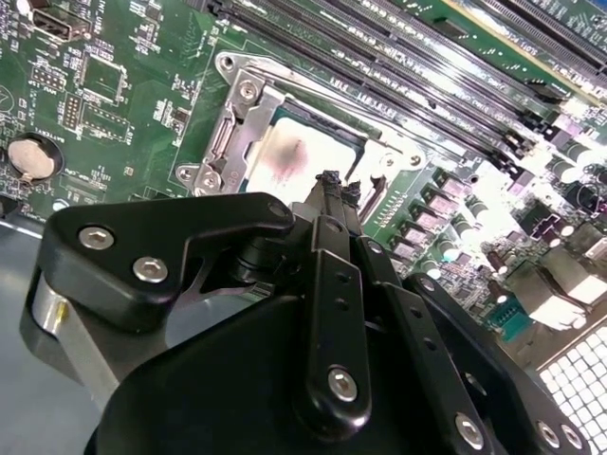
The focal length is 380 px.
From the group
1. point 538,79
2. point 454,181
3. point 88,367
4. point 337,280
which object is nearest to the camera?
point 88,367

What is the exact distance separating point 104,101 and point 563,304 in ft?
0.778

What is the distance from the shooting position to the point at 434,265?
0.203 m

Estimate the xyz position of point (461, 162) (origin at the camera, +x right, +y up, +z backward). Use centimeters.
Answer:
(7.5, 3.0, -17.7)

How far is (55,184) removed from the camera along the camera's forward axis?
18.5 cm

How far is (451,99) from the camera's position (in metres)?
0.159

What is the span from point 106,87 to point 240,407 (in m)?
0.153

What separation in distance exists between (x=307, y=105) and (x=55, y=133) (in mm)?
117

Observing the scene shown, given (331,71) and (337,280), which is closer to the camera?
(337,280)

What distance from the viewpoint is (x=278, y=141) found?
164 mm

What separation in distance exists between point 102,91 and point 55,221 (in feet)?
0.376

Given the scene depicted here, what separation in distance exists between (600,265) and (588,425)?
0.075 m

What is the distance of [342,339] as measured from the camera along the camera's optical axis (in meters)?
0.072

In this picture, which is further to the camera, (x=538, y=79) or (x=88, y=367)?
(x=538, y=79)

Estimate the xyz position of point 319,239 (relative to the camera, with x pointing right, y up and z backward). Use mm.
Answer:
(5, -4, -108)

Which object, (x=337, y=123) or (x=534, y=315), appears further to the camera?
(x=534, y=315)

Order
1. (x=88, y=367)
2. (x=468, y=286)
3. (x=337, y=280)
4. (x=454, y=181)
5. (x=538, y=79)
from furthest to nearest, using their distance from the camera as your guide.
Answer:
(x=468, y=286)
(x=454, y=181)
(x=538, y=79)
(x=337, y=280)
(x=88, y=367)

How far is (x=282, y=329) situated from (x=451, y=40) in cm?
13.2

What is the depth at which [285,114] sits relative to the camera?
6.28 inches

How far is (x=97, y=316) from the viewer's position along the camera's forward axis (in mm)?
70

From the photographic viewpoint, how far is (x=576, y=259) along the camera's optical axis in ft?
0.618

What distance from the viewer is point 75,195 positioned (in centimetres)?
18.9

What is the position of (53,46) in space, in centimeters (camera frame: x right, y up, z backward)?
(-10.1, 7.3, -15.1)
